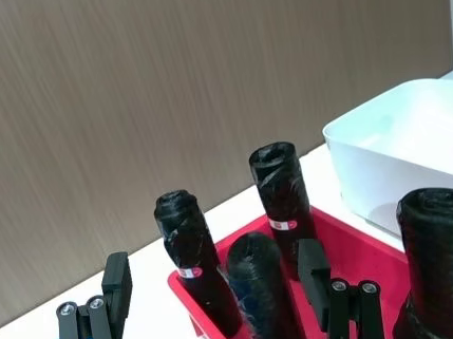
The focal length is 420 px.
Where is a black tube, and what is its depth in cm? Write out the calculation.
Location: (189, 245)
Endpoints: (180, 272), (217, 258)
Apparent span = √((217 - 180)² + (272 - 258)²) = 40 px
Actual span ≈ 3.7 cm
Depth = focal length × actual span / apparent span = 420 × 3.7 / 40 = 38.9 cm
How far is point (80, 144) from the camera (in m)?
0.537
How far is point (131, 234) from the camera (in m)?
0.595
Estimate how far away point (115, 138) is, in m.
0.558
